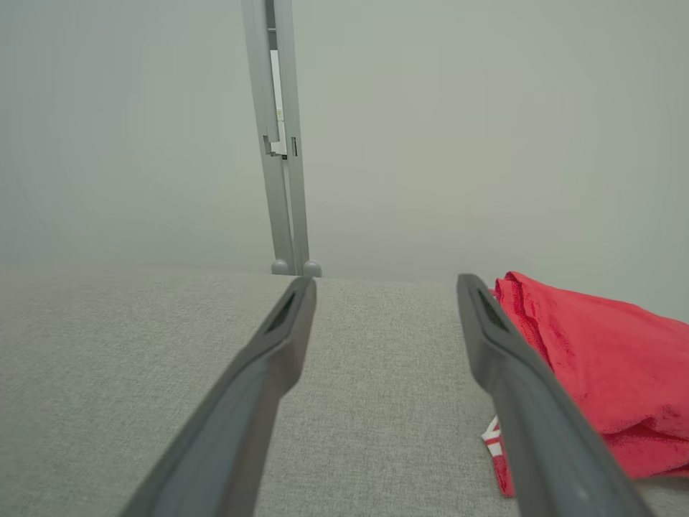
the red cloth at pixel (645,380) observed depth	8.4 inches
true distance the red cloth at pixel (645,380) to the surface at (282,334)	10.0 inches
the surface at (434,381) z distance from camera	11.6 inches
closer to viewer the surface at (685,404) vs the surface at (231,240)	the surface at (685,404)
